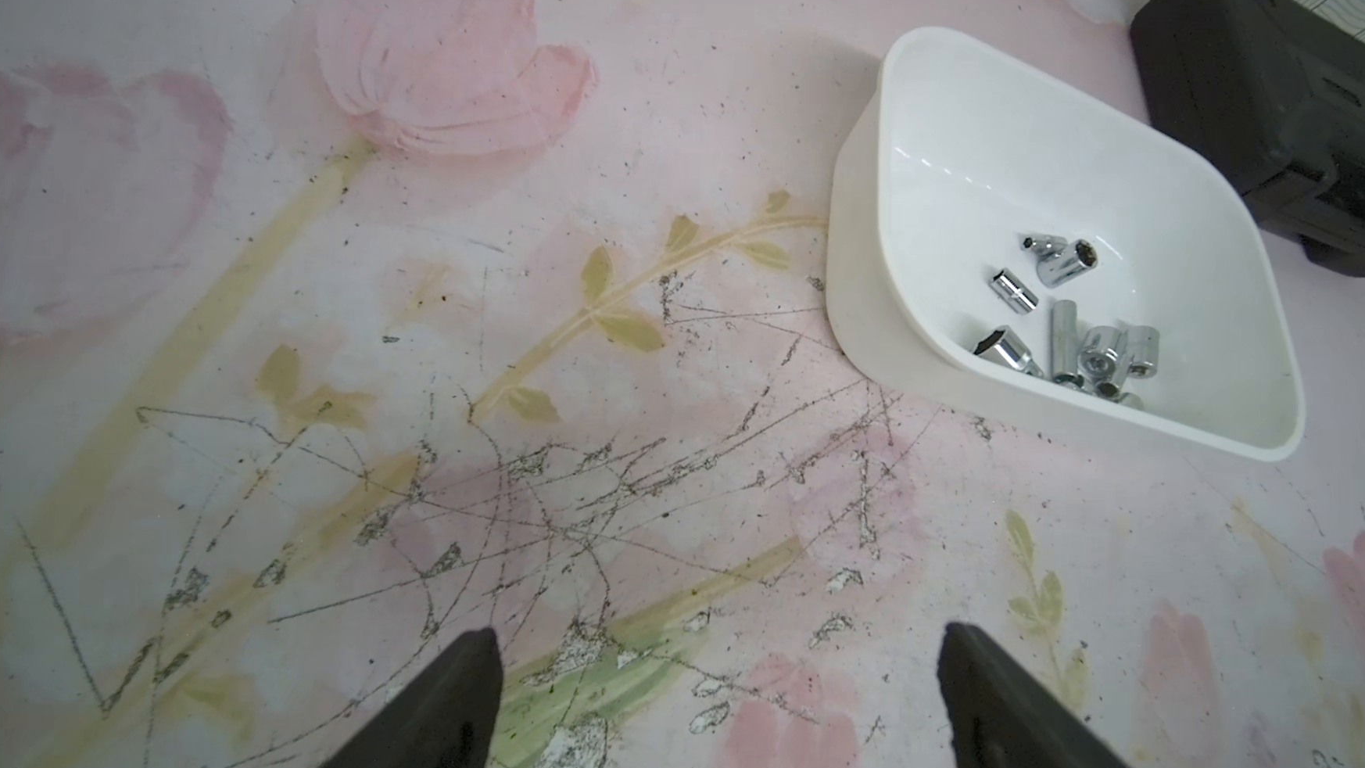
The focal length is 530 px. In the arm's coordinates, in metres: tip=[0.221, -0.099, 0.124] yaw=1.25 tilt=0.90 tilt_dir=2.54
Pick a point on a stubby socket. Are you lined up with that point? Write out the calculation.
Stubby socket: at (1008, 348)
Spot straight below the gripper: (621, 623)
Gap right in the picture ≈ 0.183 m
Gap up in the picture ≈ 0.115 m
Picture right, in the arm's axes = (cos(yaw), sin(yaw)) = (cos(1.25), sin(1.25)) = (0.315, 0.949)
Picture up, in the arm's axes = (-sin(yaw), cos(yaw)) = (-0.949, 0.315)
Move = gap right × picture right + gap up × picture up = 0.183 × (0.315, 0.949) + 0.115 × (-0.949, 0.315) = (-0.051, 0.210) m
Goal = tip + move = (0.221, -0.099) + (-0.051, 0.210) = (0.170, 0.111) m
Distance to move = √((-0.051)² + 0.210²) = 0.216 m
Lined up (within 0.02 m)? 0.216 ≥ 0.02, so no
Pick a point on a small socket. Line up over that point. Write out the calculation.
Small socket: at (1076, 260)
Spot straight below the gripper: (621, 623)
Gap right in the picture ≈ 0.244 m
Gap up in the picture ≈ 0.173 m
Picture right, in the arm's axes = (cos(yaw), sin(yaw)) = (cos(1.25), sin(1.25)) = (0.315, 0.949)
Picture up, in the arm's axes = (-sin(yaw), cos(yaw)) = (-0.949, 0.315)
Move = gap right × picture right + gap up × picture up = 0.244 × (0.315, 0.949) + 0.173 × (-0.949, 0.315) = (-0.087, 0.286) m
Goal = tip + move = (0.221, -0.099) + (-0.087, 0.286) = (0.134, 0.187) m
Distance to move = √((-0.087)² + 0.286²) = 0.299 m
Already lined up (within 0.02 m)? 0.299 ≥ 0.02, so no
